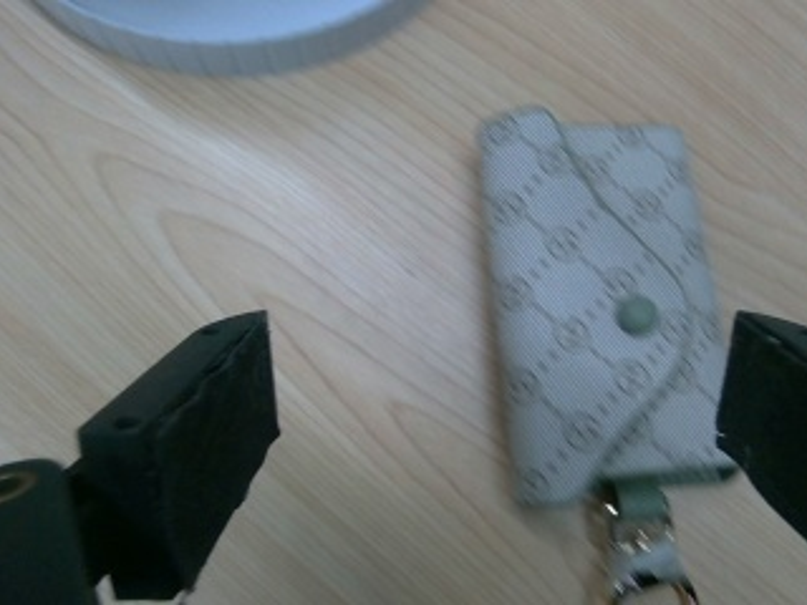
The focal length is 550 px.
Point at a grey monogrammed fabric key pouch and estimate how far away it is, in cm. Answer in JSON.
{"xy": [614, 354], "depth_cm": 13.5}
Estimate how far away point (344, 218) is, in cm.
16.6
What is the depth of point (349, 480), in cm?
14.7
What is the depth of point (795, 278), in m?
0.174
